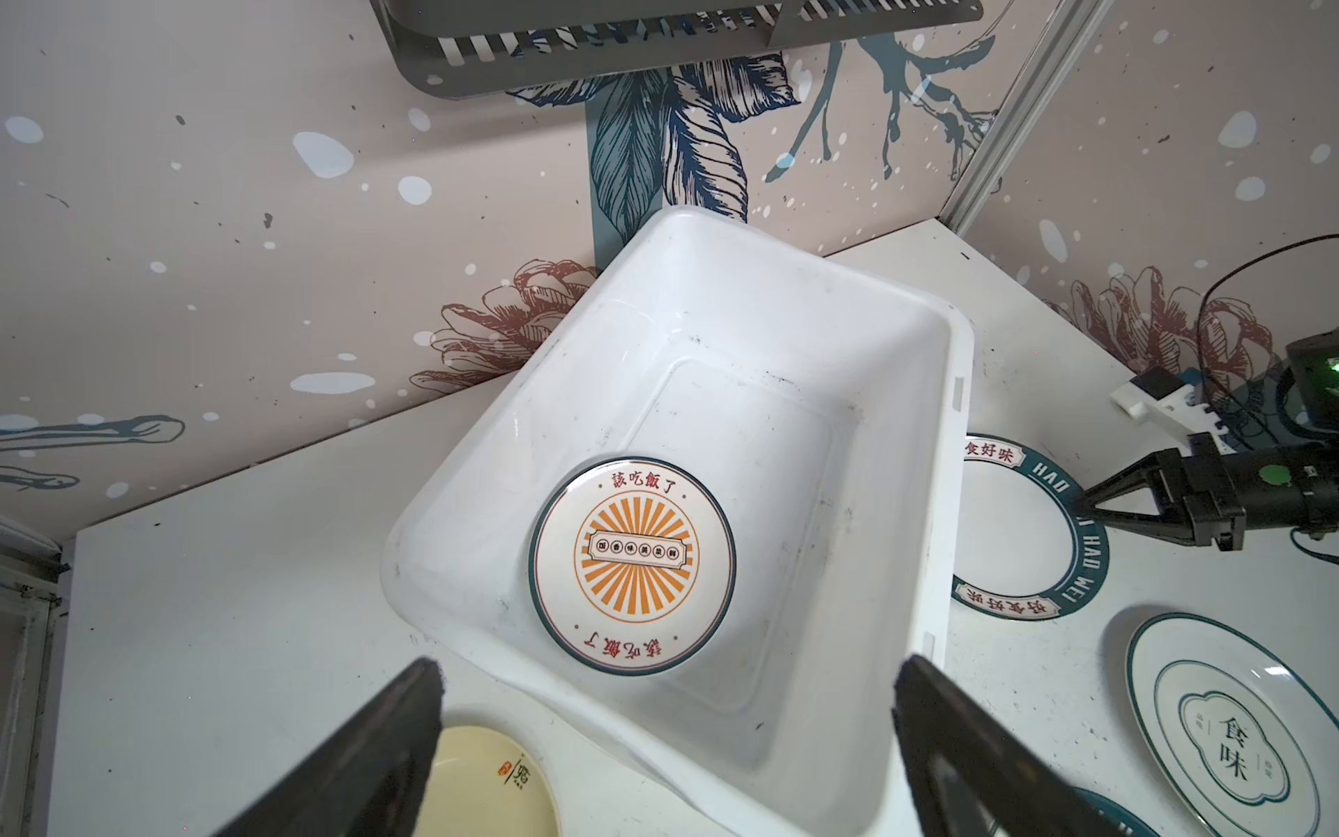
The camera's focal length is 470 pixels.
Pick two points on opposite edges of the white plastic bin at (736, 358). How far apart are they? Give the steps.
True size ≈ 32.1 cm
Opposite edges: (526, 364), (945, 635)
Apparent size = √((945 − 526)² + (635 − 364)²) = 499 px
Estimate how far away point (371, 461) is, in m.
0.461
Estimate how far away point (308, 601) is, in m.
0.387
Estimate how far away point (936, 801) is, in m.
0.081
